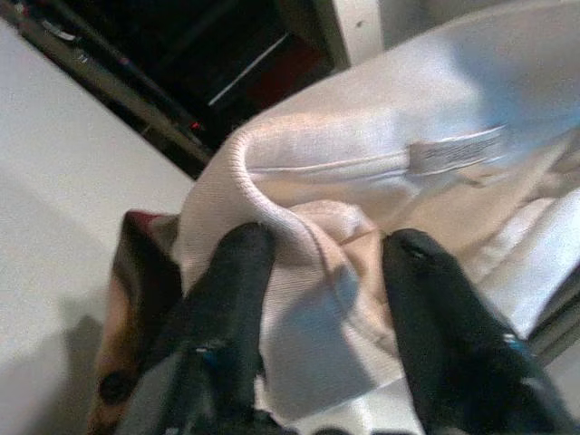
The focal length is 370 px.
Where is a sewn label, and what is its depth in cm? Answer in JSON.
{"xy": [459, 151], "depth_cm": 12.9}
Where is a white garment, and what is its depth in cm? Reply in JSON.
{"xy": [314, 169], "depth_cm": 11.0}
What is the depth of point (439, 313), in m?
0.069
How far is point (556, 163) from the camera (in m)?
0.138
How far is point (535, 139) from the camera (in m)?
0.137
